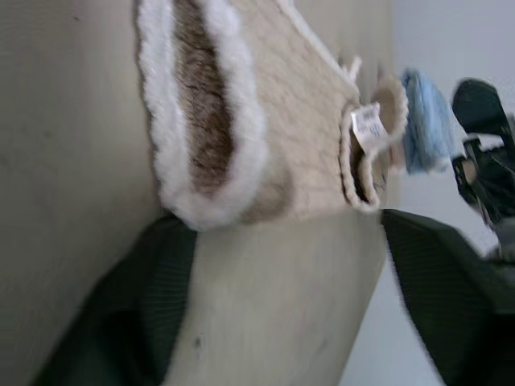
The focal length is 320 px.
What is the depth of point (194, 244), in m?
0.091
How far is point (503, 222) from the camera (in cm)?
23.3
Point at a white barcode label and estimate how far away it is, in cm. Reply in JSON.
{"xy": [368, 130], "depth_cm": 25.4}
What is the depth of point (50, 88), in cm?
7.1
